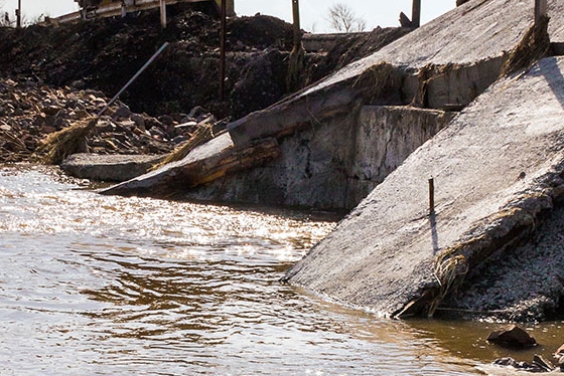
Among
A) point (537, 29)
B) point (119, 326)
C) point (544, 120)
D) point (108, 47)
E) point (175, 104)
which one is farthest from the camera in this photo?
point (108, 47)

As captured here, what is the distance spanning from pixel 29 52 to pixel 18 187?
50.0ft

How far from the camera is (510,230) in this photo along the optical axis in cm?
520

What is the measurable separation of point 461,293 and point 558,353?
101cm

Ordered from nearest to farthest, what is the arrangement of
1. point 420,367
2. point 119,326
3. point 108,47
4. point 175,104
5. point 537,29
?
point 420,367 < point 119,326 < point 537,29 < point 175,104 < point 108,47

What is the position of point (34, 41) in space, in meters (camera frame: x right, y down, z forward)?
(-6.77, -4.02, 26.17)

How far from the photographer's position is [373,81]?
30.4ft

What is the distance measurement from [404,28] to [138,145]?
468 centimetres

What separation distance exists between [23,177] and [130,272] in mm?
6613

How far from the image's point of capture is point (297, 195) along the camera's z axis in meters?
9.77

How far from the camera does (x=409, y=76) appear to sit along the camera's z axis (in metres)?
9.00

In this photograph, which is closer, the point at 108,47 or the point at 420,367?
the point at 420,367

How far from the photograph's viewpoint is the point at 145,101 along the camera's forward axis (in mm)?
19658

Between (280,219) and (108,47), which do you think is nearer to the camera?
(280,219)

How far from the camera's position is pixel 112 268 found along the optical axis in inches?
258

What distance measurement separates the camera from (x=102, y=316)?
5167mm

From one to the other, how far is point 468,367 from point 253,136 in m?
5.94

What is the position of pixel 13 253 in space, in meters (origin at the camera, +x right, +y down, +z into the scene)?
(-1.95, 0.48, 6.99)

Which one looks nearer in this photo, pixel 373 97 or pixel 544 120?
pixel 544 120

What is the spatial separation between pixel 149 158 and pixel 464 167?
6.67 m

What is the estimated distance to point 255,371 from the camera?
4.09 meters

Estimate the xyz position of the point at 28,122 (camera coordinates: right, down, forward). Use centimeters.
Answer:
(-430, -112, 1629)

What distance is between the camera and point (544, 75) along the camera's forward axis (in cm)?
680
